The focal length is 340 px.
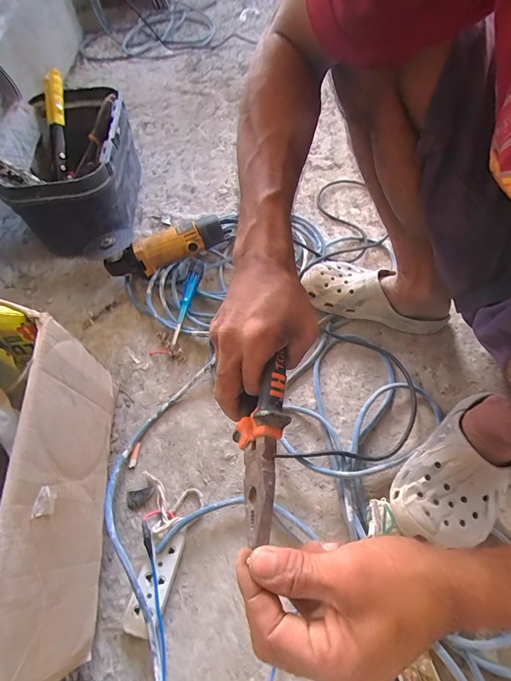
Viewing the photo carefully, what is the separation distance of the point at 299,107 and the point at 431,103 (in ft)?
0.415

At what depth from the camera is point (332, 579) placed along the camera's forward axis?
184 mm

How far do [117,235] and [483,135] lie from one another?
57.0cm

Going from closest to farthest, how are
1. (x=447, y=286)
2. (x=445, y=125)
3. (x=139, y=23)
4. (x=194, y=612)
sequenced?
1. (x=445, y=125)
2. (x=194, y=612)
3. (x=447, y=286)
4. (x=139, y=23)

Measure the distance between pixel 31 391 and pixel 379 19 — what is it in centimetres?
43.0

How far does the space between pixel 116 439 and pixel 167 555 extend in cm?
18.1

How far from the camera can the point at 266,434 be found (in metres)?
0.243

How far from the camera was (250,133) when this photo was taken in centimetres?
31.2

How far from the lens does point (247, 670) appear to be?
0.386 meters

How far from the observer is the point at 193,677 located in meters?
0.385

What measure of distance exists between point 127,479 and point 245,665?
0.873 ft

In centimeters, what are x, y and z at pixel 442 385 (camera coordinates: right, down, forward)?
(30.1, 7.2, 54.9)

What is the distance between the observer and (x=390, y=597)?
6.96 inches

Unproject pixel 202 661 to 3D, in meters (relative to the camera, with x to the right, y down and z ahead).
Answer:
(-0.061, 0.369, 0.391)

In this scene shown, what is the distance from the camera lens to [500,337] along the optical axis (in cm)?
34.8

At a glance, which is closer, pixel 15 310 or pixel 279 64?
pixel 279 64

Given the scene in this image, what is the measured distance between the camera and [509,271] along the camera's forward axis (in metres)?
0.399

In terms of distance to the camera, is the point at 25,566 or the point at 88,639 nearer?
the point at 25,566

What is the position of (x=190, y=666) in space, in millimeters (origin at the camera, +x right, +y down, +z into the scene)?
(-74, 374, 390)

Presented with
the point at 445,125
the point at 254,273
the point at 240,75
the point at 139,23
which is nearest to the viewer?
the point at 254,273

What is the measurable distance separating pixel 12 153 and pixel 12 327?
437 mm

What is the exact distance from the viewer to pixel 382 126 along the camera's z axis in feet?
1.161

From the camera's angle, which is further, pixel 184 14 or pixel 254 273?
pixel 184 14
